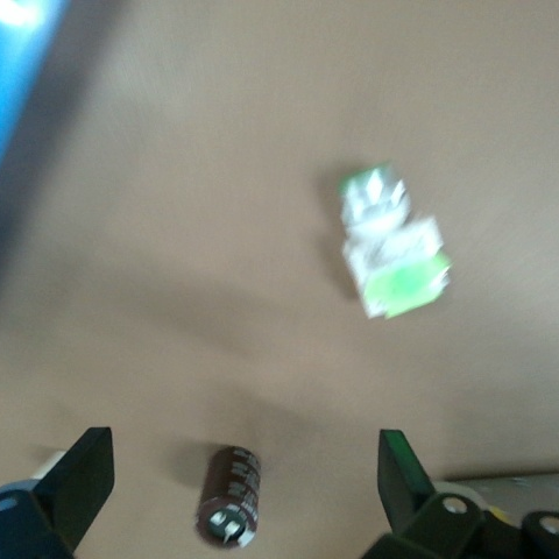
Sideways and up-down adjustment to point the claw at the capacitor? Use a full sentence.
Centering the claw on the capacitor means moving it 0.4 inches left and 1.7 inches down.
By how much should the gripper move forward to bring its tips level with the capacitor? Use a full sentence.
The approach depth from the fingertips to the capacitor is about 1.8 inches.
